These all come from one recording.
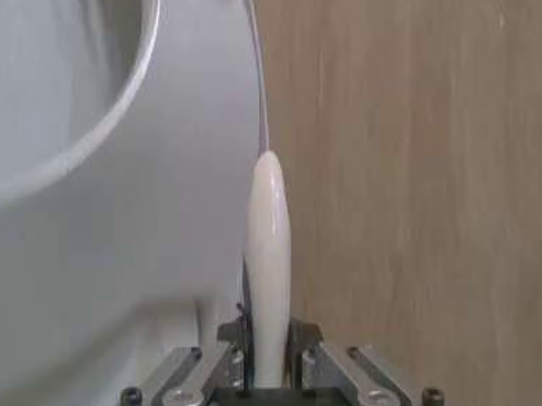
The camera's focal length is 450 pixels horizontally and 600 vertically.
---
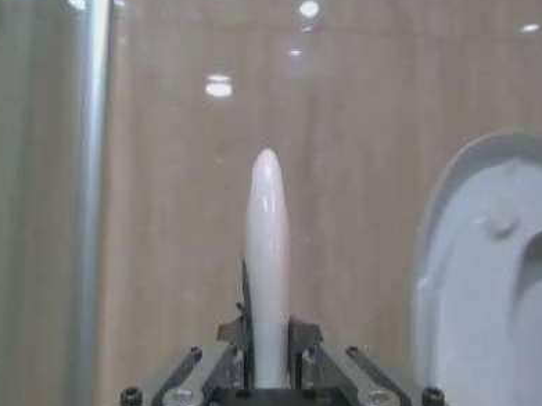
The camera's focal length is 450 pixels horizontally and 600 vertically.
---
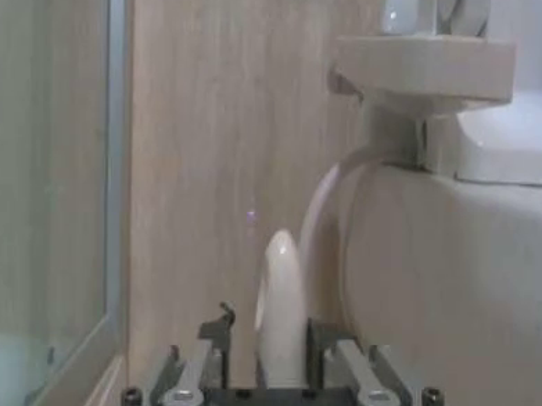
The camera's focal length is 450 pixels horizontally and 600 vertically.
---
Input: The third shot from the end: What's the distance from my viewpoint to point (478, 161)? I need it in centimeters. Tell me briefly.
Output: The distance from the camera to point (478, 161) is 45 cm.
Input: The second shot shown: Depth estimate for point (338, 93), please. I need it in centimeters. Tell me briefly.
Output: The camera depth at point (338, 93) is 80 cm.
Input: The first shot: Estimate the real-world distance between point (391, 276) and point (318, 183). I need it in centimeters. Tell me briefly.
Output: As the crow flies, point (391, 276) to point (318, 183) is 12 cm.
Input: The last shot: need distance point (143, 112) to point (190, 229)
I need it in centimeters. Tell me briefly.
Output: The straight-line distance between point (143, 112) and point (190, 229) is 15 cm.
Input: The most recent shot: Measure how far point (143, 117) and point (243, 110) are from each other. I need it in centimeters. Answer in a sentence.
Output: A straight line from point (143, 117) to point (243, 110) would be 15 cm long.
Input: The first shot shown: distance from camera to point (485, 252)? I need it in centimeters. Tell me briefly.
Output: The image puts point (485, 252) at a depth of 44 cm.
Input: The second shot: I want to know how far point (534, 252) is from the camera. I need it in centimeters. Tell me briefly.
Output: Measured from the camera, point (534, 252) is 53 cm away.
